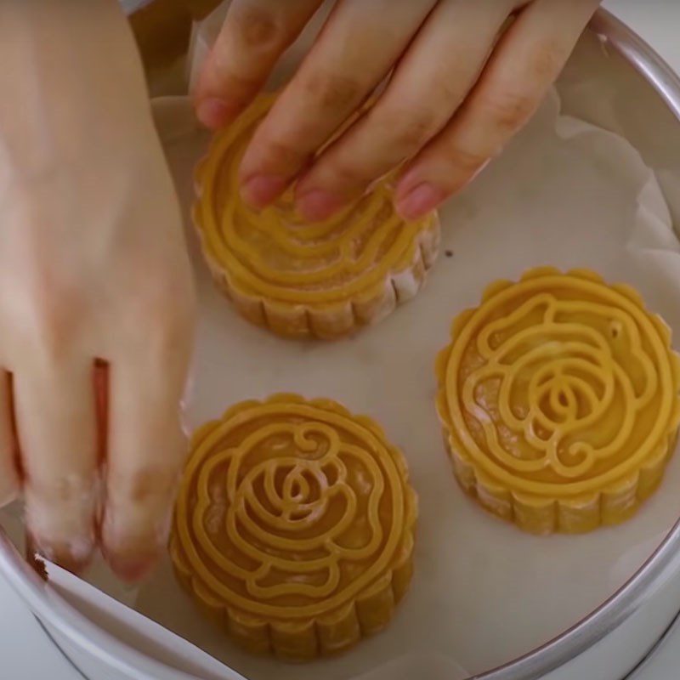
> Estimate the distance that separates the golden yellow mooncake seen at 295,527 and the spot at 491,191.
0.125m.
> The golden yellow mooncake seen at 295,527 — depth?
0.459m.
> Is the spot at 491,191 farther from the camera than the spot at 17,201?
Yes.
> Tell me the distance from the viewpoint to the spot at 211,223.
0.508m.
